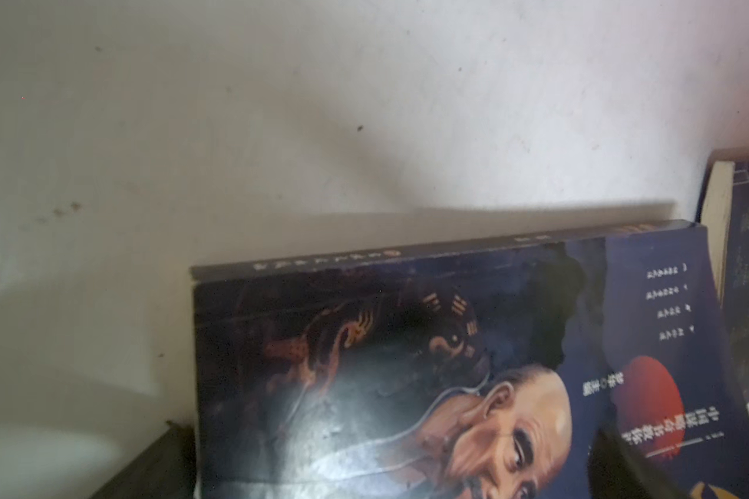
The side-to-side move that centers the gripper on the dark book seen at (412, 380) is 0.2 inches to the right.
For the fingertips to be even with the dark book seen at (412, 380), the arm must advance 0.8 inches.
